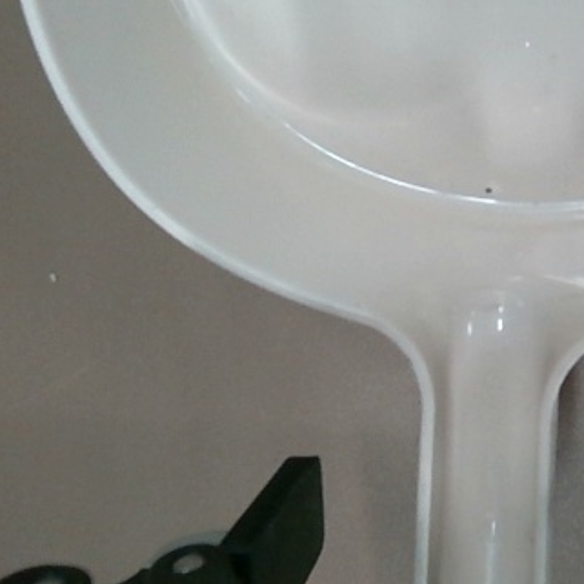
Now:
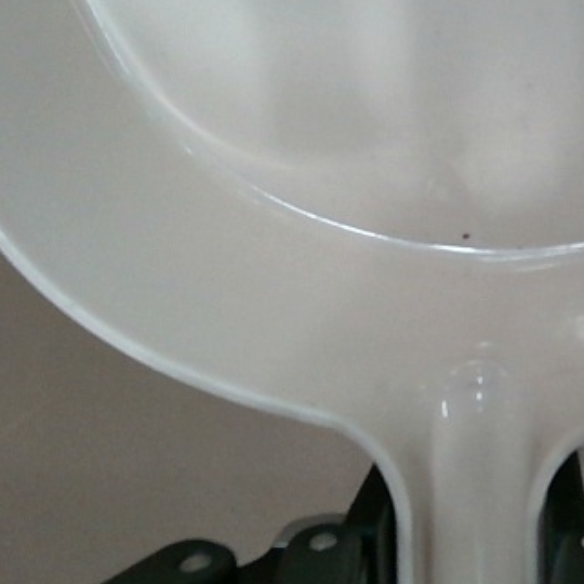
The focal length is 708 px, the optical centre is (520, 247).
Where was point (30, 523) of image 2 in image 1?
[85, 467]
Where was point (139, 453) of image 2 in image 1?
[192, 404]
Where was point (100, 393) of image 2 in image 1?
[161, 345]
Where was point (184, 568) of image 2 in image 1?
on the gripper
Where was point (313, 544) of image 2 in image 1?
on the gripper
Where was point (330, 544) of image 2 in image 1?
on the gripper
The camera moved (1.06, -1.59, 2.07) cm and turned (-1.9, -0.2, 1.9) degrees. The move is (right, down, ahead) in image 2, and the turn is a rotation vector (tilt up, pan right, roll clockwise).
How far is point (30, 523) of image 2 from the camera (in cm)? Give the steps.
Same point in image 1: (85, 467)
Lens distortion: too large to triangulate
Depth by eye ~ 22.8 cm
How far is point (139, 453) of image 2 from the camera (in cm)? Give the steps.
Same point in image 1: (192, 404)
Lens distortion: small
Corrected for the turn = (192, 404) rotated by (1.9, 0.2, -1.9) degrees = (202, 390)
Disparity in x = 202 - 139 = 63 px
Pixels from centre = 202 - 520 = -318 px
Depth = (focal length * move right - pixels from centre * move ahead) / disparity = (708 * 1.06 - (-318) * 2.07) / 63 = (750.48 - (-658.26)) / 63 = 1408.74 / 63 = 22.4 cm
